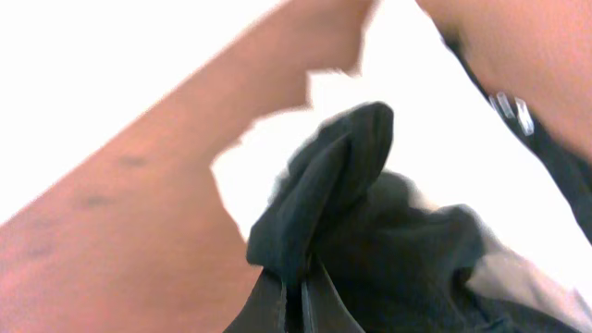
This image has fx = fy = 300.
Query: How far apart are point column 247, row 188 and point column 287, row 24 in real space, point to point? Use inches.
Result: 9.0 in
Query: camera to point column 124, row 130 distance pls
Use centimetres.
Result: 41.8 cm
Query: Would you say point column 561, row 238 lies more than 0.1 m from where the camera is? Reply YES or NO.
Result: YES
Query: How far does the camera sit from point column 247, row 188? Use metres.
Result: 0.318 m
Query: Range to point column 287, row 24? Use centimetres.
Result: 39.5 cm
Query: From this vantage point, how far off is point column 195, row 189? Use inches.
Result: 14.0 in
